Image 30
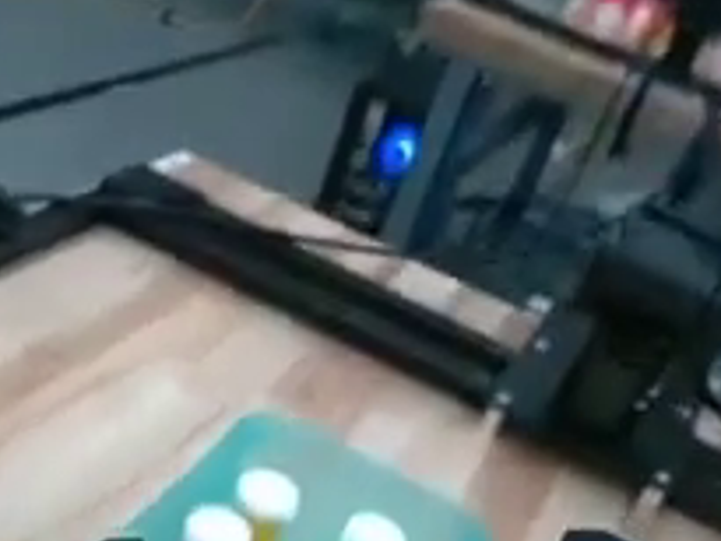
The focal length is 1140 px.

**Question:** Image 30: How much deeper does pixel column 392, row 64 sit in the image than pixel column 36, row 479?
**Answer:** Pixel column 392, row 64 is farther by 2.8 metres.

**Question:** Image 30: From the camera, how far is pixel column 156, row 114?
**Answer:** Depth: 3.4 metres.

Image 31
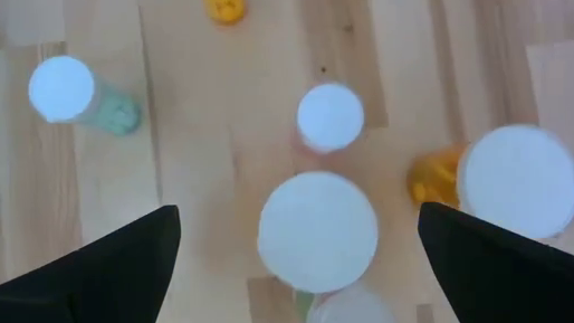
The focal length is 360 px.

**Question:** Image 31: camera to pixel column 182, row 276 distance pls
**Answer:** The depth is 0.2 metres.

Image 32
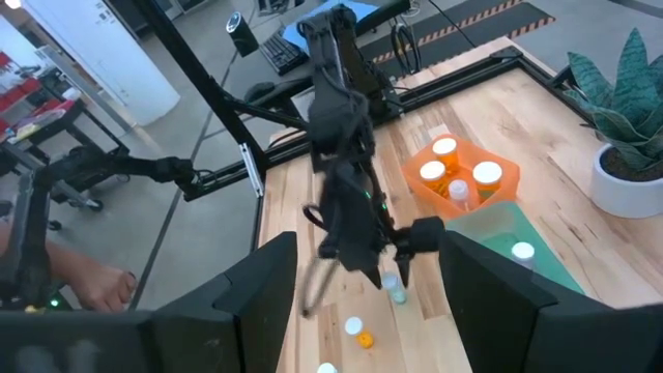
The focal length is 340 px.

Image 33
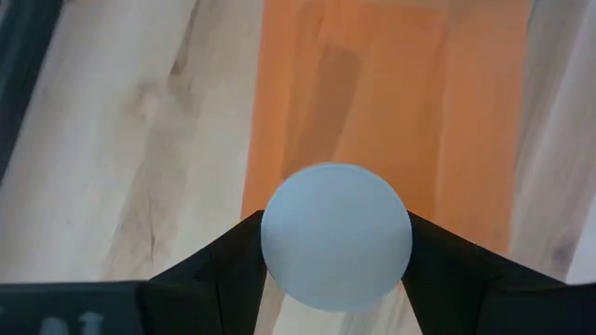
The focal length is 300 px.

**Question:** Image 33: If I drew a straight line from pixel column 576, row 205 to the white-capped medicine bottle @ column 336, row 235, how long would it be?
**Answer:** 0.2 metres

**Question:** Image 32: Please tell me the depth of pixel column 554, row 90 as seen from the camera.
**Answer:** Pixel column 554, row 90 sits about 0.7 metres away.

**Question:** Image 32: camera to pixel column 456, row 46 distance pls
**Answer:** Approximately 2.8 metres.

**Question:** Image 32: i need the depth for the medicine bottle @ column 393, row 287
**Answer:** Depth: 0.5 metres.

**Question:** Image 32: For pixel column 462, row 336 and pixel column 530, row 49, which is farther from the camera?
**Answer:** My answer is pixel column 530, row 49.

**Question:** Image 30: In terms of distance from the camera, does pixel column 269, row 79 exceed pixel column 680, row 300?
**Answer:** Yes

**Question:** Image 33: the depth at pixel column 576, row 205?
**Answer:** Roughly 0.2 metres.

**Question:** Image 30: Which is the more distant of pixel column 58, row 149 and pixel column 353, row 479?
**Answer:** Probably pixel column 58, row 149.

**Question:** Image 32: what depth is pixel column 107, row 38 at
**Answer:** 3.6 metres or so.

